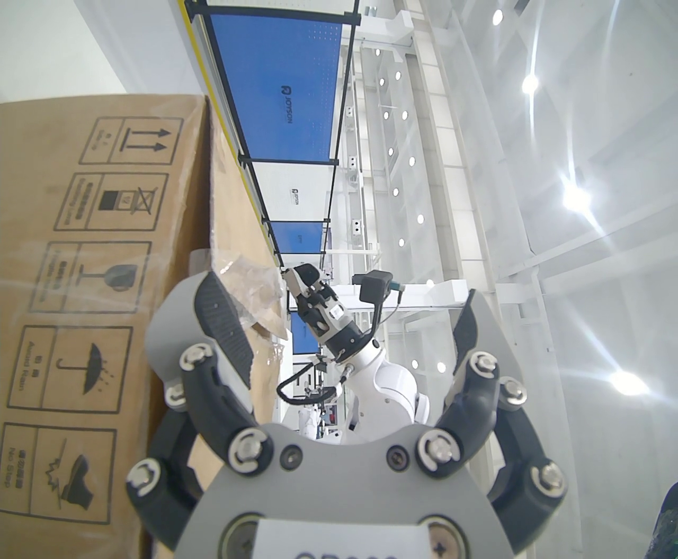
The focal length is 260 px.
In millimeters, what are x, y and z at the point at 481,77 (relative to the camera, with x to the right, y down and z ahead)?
(2624, -3946, 4679)

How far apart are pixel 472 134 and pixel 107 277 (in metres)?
6.295

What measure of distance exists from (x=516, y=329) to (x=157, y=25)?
557.1 cm

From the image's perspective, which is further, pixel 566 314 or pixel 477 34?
pixel 477 34

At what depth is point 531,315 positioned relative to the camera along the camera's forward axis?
413.1 cm

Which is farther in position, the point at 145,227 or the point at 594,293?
the point at 594,293

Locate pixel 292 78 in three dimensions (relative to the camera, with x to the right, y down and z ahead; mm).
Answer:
(-453, -1682, 2051)

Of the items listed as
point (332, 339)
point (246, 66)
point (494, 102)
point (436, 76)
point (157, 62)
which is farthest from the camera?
point (436, 76)

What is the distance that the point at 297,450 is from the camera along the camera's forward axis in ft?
0.201

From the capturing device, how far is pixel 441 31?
539.3 cm

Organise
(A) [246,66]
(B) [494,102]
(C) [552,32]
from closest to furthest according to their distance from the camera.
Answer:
1. (A) [246,66]
2. (C) [552,32]
3. (B) [494,102]

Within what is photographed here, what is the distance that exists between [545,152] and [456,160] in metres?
1.734

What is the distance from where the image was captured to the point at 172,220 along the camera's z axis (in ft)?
0.379

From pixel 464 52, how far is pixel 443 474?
7.247m

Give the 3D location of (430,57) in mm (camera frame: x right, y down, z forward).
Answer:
(1908, -5085, 5524)

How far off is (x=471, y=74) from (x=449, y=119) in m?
0.887

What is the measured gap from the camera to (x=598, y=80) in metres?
2.856

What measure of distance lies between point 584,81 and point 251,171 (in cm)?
458.7

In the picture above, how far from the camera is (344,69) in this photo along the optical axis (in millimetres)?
2193

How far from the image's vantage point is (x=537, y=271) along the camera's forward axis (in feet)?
13.121

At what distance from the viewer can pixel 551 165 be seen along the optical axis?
3.650m

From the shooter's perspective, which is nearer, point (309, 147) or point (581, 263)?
point (309, 147)

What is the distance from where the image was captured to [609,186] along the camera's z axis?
115.69 inches
